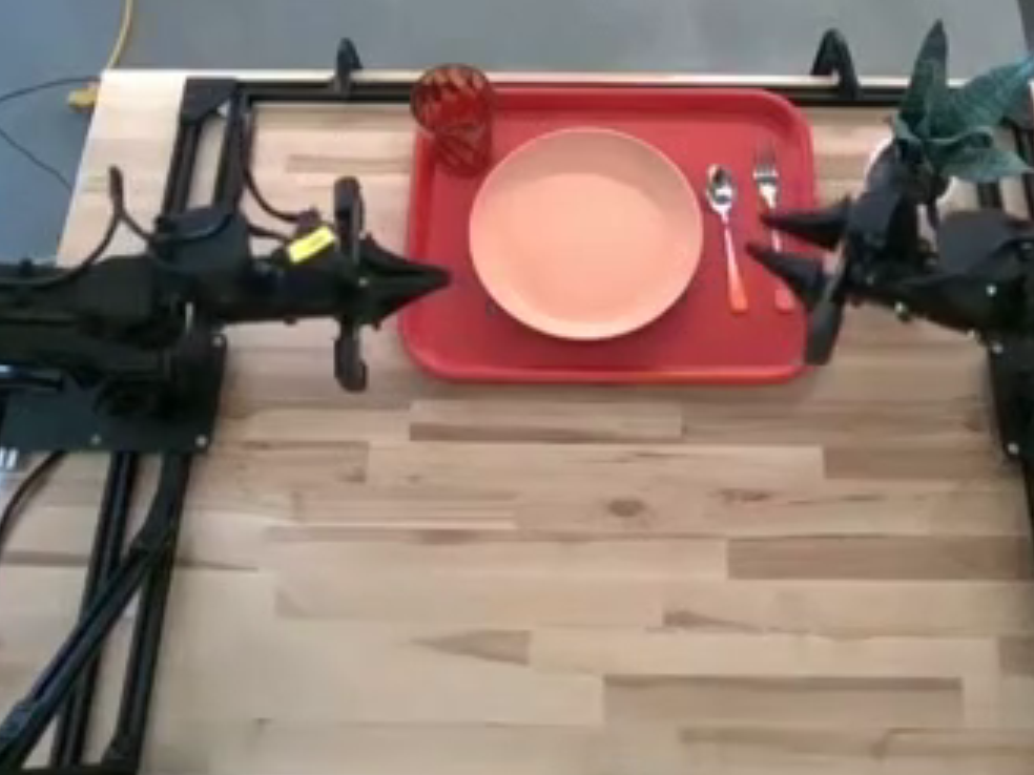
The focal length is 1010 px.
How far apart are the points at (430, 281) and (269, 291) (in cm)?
13.2
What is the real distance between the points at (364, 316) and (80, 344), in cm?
26.6
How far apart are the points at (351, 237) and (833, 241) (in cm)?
41.4
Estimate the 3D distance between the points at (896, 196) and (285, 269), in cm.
49.4
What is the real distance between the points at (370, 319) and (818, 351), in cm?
36.8
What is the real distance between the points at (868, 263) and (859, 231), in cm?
2.7
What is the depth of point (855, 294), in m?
0.819
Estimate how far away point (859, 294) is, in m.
0.817
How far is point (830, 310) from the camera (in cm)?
77.8
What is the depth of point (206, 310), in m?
0.828
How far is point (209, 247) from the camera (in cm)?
76.0
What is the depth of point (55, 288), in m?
0.790
